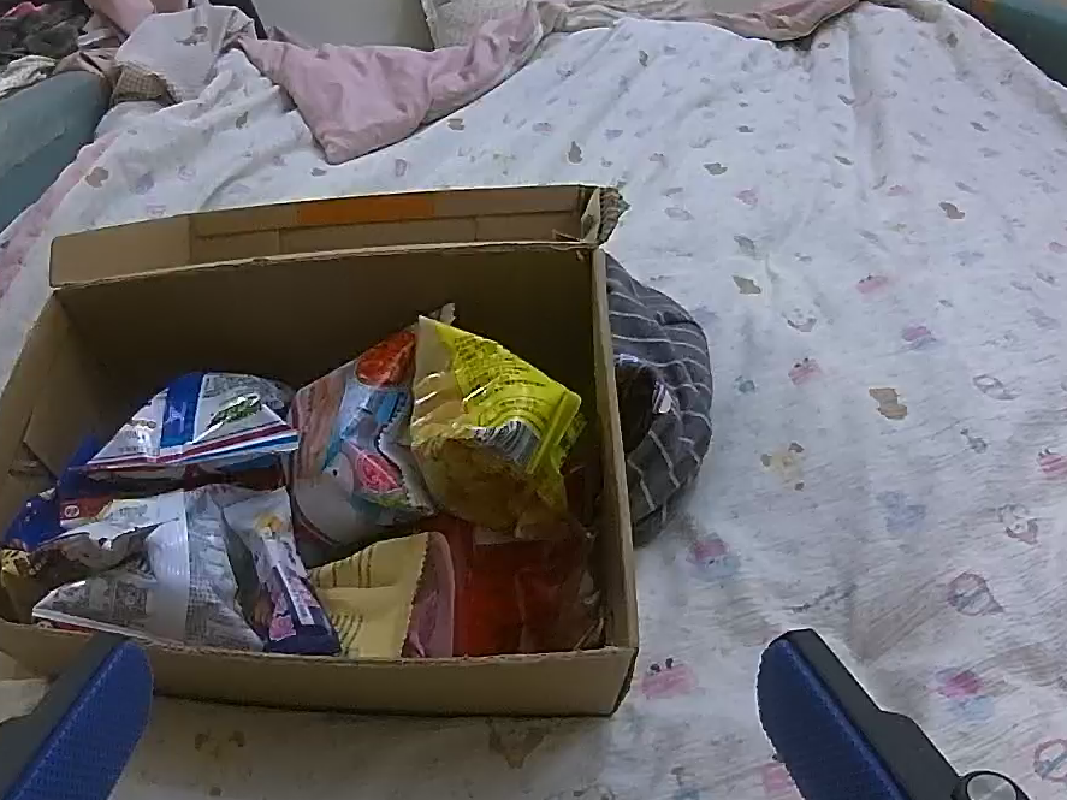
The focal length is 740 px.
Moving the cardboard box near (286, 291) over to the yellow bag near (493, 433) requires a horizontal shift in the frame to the right.
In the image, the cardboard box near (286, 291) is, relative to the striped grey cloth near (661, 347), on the left.
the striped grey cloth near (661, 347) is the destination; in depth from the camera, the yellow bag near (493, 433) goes farther
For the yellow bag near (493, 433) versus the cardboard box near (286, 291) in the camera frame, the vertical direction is down.
